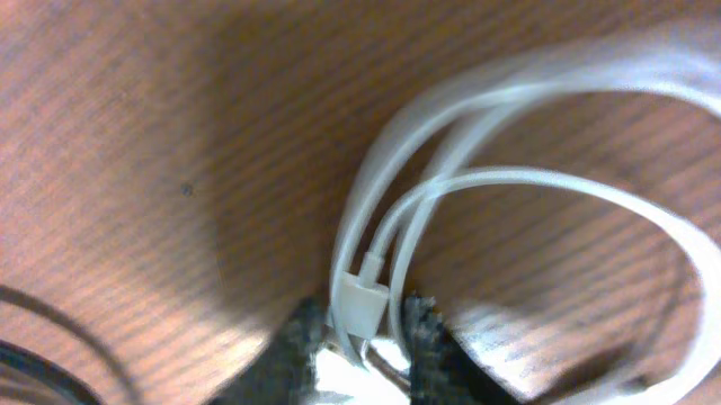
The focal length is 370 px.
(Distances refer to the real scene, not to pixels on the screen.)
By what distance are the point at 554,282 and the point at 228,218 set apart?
8.6 centimetres

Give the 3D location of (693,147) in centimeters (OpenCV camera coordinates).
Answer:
(7.8, -1.2, 8.4)

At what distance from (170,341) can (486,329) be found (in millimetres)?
88

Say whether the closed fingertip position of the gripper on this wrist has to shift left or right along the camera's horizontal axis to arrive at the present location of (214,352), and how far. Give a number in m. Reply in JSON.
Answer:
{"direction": "left", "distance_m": 0.040}

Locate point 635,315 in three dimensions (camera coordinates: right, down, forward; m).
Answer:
(0.072, 0.030, 0.093)

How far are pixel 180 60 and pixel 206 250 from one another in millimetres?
48

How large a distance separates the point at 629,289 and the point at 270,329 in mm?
94

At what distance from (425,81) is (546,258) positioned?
0.053 meters

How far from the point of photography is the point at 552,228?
9.0 centimetres

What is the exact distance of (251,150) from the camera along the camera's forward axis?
0.091 m

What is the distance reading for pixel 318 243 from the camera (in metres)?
0.095

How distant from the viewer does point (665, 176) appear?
86 millimetres

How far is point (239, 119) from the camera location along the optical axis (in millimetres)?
89

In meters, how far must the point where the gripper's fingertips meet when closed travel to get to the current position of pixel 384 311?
0.010

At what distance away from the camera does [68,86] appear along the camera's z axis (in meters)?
0.090

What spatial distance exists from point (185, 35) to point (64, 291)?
7.9cm

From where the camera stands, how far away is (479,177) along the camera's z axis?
8.8 cm

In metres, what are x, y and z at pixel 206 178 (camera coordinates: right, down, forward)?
(-0.038, -0.006, 0.093)

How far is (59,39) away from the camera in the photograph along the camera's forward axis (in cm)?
8.8

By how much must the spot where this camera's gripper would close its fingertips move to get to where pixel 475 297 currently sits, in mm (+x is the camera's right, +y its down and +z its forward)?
(31, -10, 0)

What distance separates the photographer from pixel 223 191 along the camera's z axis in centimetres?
9.3
